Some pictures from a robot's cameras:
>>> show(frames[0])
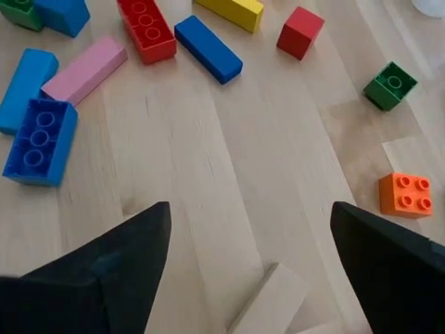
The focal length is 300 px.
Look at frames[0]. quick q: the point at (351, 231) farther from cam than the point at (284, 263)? no
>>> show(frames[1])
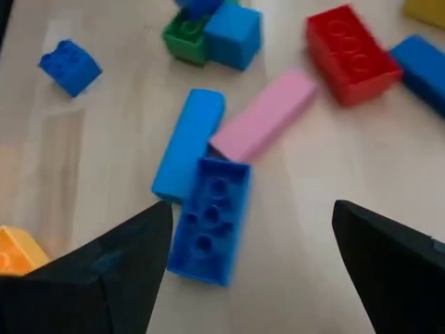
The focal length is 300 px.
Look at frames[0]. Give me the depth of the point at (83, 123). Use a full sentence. The depth of the point at (83, 123) is 0.254 meters.
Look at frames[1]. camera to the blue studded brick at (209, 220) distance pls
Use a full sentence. The camera sees the blue studded brick at (209, 220) at a depth of 0.162 meters.
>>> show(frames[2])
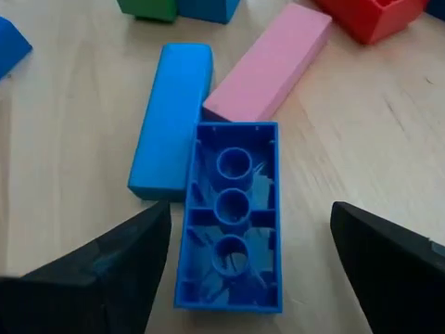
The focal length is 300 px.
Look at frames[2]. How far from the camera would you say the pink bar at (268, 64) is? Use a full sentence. Seen from the camera, the pink bar at (268, 64) lies at a depth of 0.134 meters.
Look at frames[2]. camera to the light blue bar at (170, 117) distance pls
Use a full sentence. Along the camera's viewing axis, the light blue bar at (170, 117) is 0.126 meters out.
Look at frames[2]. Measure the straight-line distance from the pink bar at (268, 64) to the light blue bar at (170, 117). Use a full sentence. The distance separating the pink bar at (268, 64) and the light blue bar at (170, 117) is roughly 0.050 meters.
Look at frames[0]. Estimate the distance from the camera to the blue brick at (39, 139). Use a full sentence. From where the picture was taken, the blue brick at (39, 139) is about 0.229 meters away.
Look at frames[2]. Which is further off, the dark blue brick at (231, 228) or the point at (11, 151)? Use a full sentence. Of the dark blue brick at (231, 228) and the point at (11, 151), the more remote from the camera is the point at (11, 151).
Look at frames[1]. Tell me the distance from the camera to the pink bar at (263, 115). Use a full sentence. Looking through the camera, the pink bar at (263, 115) is about 0.186 meters away.
